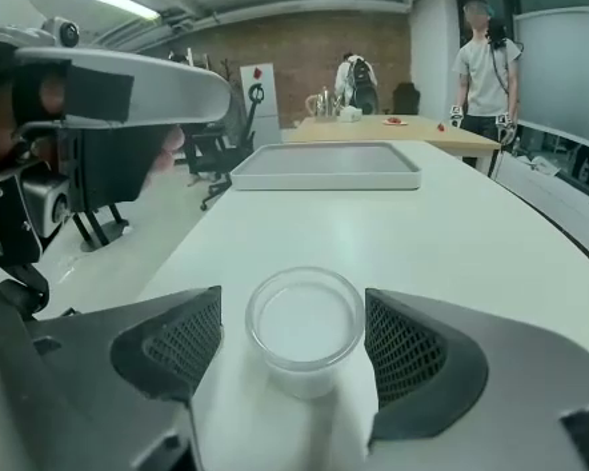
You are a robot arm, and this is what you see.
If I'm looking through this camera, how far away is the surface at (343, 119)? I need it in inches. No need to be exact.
About 46 inches.
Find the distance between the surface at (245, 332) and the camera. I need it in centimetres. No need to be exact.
About 17 centimetres.
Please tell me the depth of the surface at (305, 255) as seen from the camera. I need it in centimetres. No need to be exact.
About 24 centimetres.
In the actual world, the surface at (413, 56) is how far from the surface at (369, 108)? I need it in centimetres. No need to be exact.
About 184 centimetres.
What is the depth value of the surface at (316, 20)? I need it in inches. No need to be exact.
About 85 inches.
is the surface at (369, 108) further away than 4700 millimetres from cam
No.
